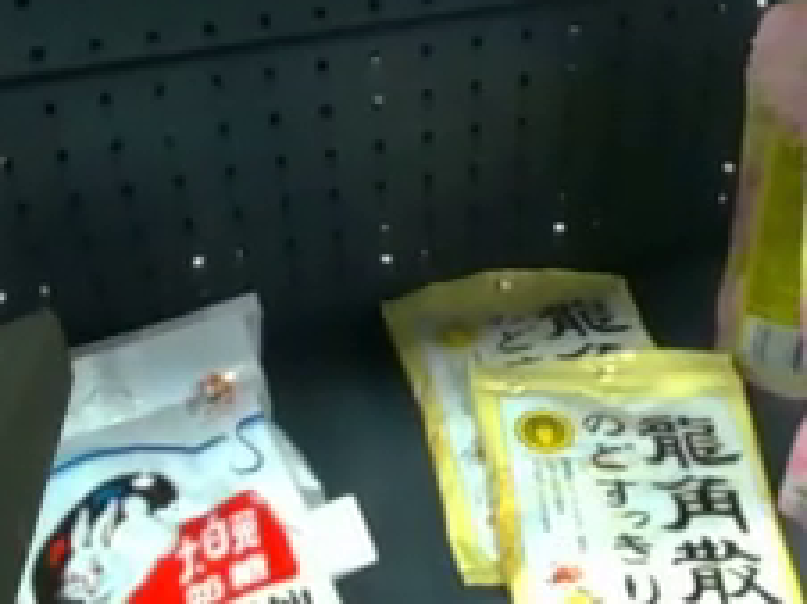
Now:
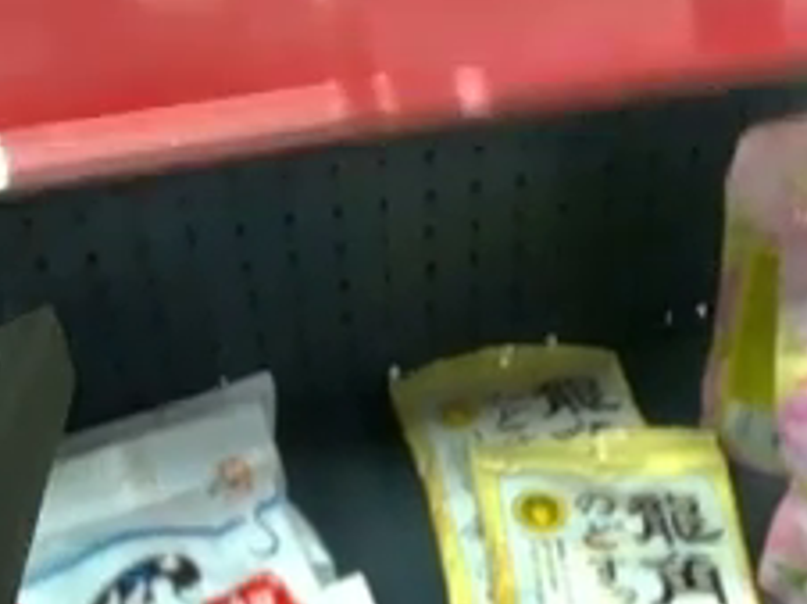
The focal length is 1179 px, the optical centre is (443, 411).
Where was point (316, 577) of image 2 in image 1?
[302, 499]
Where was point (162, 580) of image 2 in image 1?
[135, 499]
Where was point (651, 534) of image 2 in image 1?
[664, 456]
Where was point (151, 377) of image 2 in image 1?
[128, 293]
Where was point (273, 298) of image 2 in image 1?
[257, 207]
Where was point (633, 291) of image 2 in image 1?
[643, 208]
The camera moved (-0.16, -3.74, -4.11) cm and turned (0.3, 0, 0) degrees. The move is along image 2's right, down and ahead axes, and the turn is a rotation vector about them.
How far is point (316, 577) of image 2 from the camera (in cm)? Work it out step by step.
Same point in image 1: (302, 499)
Lens distortion: small
Without the rotation = (302, 499) rotated by (-0.3, 0, 0) degrees = (302, 505)
Shift in y = 505 - 577 = -72 px
Pixels from centre = 505 - 411 = 94 px
Depth = (focal length * move down - pixels from centre * move ahead) / shift = (1179 * (-3.74) - 94 * (-4.11)) / (-72) = (-4409.46 - (-386.34)) / (-72) = -4023.12 / (-72) = 55.9 cm
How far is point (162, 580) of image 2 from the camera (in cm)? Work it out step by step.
Same point in image 1: (135, 499)
Lens distortion: small
Without the rotation = (135, 499) rotated by (-0.3, 0, 0) degrees = (135, 505)
Shift in y = 505 - 580 = -75 px
Pixels from centre = 505 - 411 = 94 px
Depth = (focal length * move down - pixels from centre * move ahead) / shift = (1179 * (-3.74) - 94 * (-4.11)) / (-75) = (-4409.46 - (-386.34)) / (-75) = -4023.12 / (-75) = 53.6 cm
